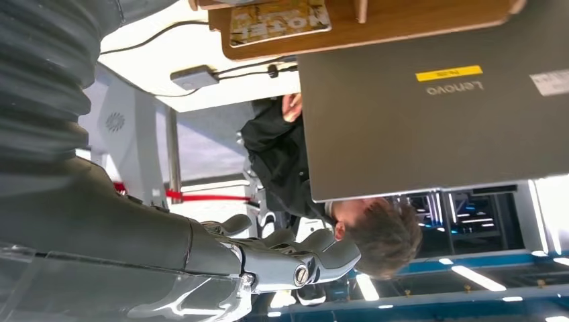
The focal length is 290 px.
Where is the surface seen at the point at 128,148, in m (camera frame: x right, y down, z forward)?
(-0.696, -0.071, 1.287)

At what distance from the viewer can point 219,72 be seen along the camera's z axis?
1.788 feet

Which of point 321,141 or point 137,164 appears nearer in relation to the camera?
point 321,141

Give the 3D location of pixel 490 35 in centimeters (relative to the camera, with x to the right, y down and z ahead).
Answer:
(27.7, -17.4, 38.4)

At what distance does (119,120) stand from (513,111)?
4.738 ft

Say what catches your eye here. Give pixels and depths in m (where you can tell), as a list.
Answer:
- printed room key card [278, 20]: 0.167 m
- person [295, 162]

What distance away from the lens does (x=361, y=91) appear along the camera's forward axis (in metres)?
0.380

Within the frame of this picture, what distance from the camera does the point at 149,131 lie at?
1.387 metres

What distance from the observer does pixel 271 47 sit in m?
0.206

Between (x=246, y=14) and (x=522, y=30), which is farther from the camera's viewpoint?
(x=522, y=30)

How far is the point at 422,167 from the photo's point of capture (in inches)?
12.64

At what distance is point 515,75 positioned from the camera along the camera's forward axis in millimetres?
350

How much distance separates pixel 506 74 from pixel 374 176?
217mm

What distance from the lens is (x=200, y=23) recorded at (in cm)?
40.2

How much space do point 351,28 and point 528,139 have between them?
25.5 centimetres

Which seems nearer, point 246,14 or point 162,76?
point 246,14

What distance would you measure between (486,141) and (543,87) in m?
0.100

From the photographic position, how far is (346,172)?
33.1cm
